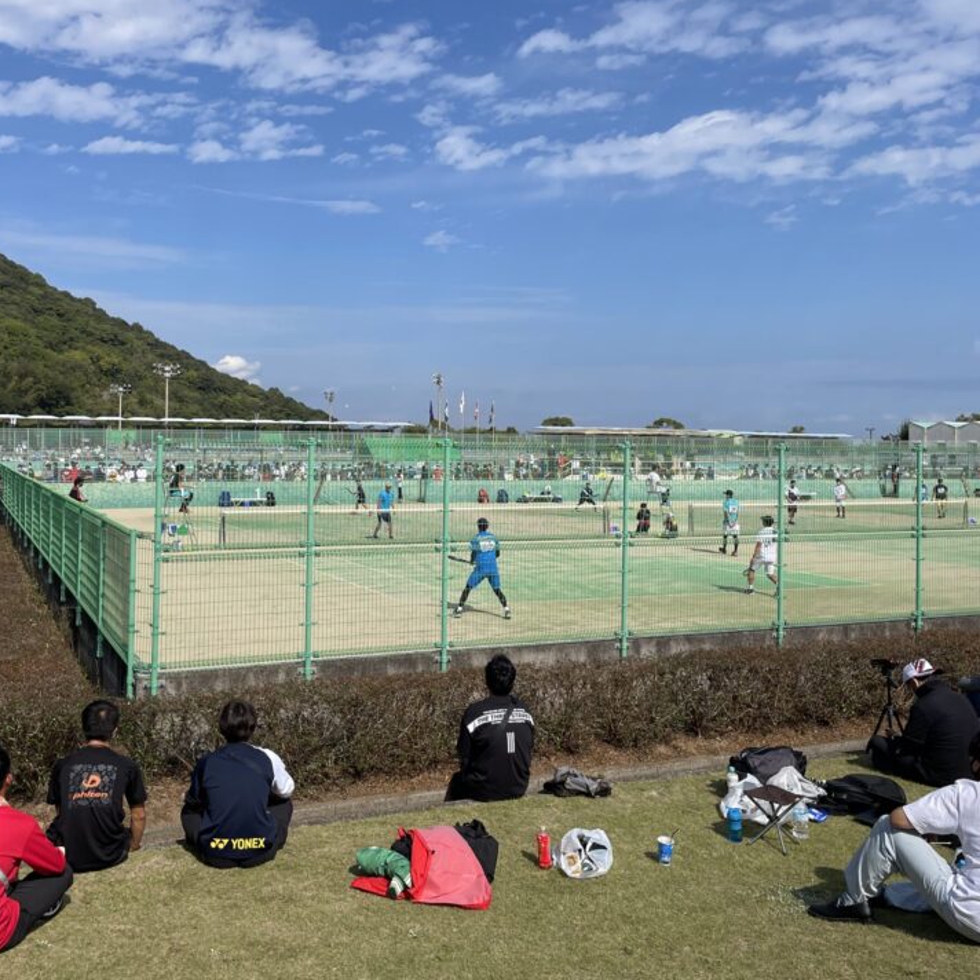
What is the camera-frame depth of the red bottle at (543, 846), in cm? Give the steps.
Edges: (542, 828), (545, 870)
Real size parallel to the image plane ≈ 24.8 cm
Size in pixels = √((545 - 542)² + (870 - 828)²) = 42 px
Focal length ≈ 1050 px
Distance = focal length × real size / size in pixels = 1050 × 24.8 / 42 = 620.0 cm
